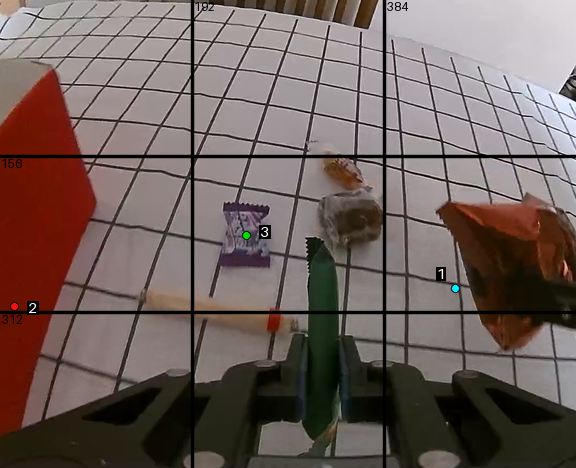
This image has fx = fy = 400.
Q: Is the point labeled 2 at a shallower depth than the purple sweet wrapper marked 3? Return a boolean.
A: True
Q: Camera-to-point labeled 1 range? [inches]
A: 9.6
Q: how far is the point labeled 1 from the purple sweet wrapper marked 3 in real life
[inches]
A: 5.4
